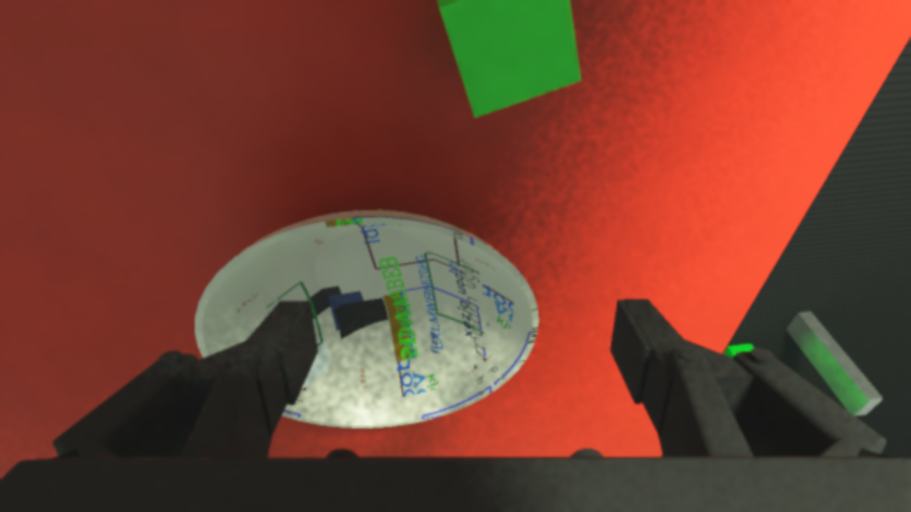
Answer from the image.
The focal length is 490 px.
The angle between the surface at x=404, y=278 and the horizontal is 0 degrees.
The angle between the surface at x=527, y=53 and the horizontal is 0 degrees.
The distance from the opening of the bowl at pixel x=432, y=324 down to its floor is 2 inches.
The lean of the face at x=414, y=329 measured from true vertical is 47 degrees.
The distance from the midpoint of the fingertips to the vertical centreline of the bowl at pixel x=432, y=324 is 3 inches.
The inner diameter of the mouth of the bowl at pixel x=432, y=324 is 5 inches.
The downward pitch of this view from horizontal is 46 degrees.
